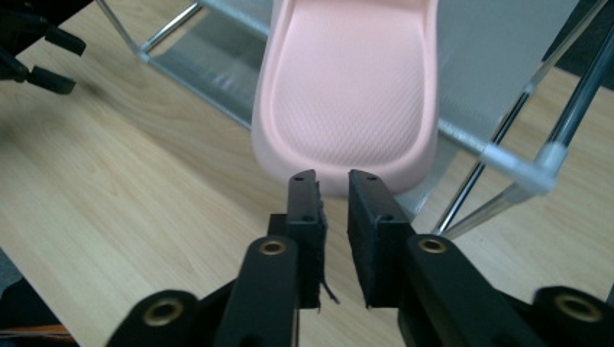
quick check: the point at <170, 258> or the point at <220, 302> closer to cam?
the point at <220, 302>
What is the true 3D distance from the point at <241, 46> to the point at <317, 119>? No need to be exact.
~0.35 meters
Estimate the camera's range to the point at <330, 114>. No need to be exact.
~0.17 meters
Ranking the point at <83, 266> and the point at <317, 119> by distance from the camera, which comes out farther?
the point at <83, 266>
